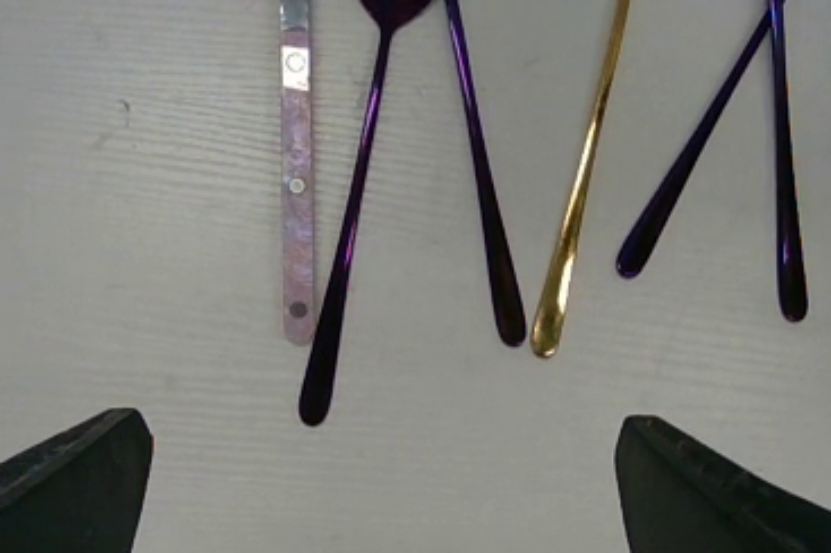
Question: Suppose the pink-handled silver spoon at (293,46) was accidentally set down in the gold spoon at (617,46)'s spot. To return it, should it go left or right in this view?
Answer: left

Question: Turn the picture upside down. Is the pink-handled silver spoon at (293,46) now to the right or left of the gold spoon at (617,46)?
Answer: right

